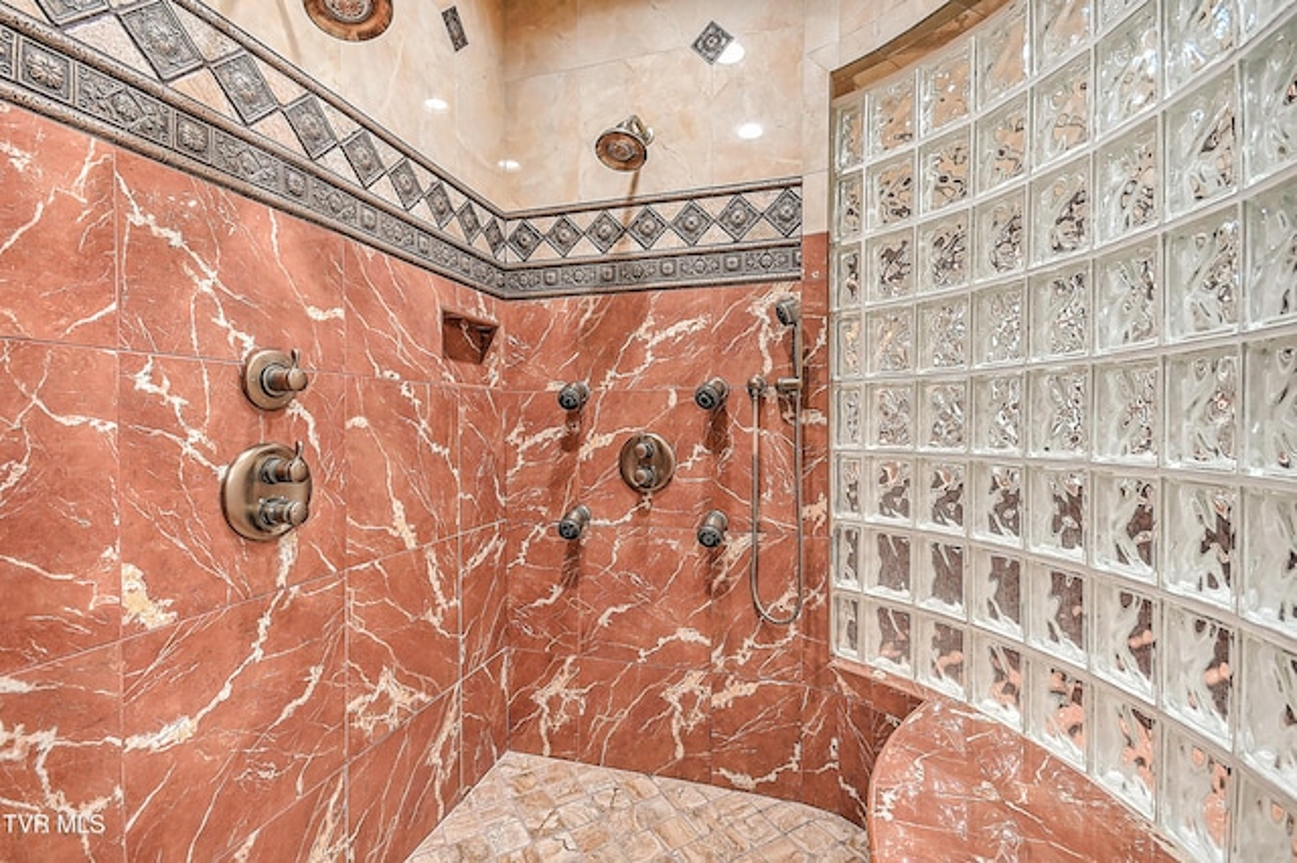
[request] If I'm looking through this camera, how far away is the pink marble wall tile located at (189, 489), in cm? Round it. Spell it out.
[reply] One hundred five centimetres.
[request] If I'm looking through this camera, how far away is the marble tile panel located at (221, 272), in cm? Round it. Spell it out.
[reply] One hundred nine centimetres.
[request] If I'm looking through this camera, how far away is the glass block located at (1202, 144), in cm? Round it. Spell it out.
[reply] Ninety-five centimetres.
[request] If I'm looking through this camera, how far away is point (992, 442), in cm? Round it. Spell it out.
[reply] One hundred thirty centimetres.
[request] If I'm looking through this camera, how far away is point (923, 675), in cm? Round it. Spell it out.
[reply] One hundred forty-five centimetres.
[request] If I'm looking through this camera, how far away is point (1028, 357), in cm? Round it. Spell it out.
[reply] One hundred twenty-two centimetres.
